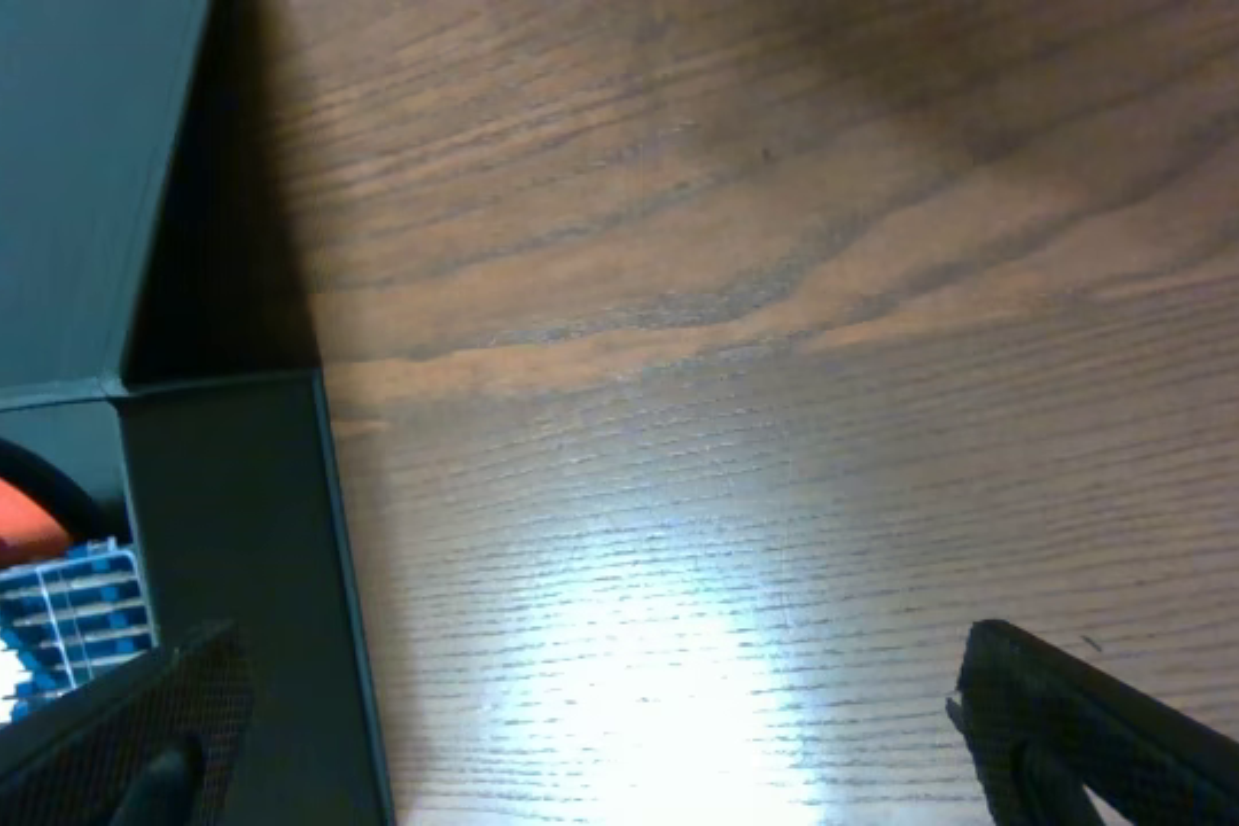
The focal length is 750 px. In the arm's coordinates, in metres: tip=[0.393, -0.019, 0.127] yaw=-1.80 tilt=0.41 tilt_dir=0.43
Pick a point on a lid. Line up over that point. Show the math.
Lid: pixel (33, 88)
Spot straight below the gripper: (717, 477)
Offset right in the picture ≈ -0.223 m
Offset up in the picture ≈ 0.123 m
Picture right, in the arm's axes = (cos(yaw), sin(yaw)) = (cos(-1.80), sin(-1.80)) = (-0.227, -0.974)
Picture up, in the arm's axes = (-sin(yaw), cos(yaw)) = (0.974, -0.227)
Move = offset right * picture right + offset up * picture up = -0.223 * (-0.227, -0.974) + 0.123 * (0.974, -0.227) = (0.170, 0.189) m
New position = tip + move = (0.393, -0.019) + (0.170, 0.189) = (0.563, 0.170) m
Length of the move = sqrt(0.170^2 + 0.189^2) = 0.254 m
Lined up before moving (within 0.02 m)? 0.254 >= 0.02, so no
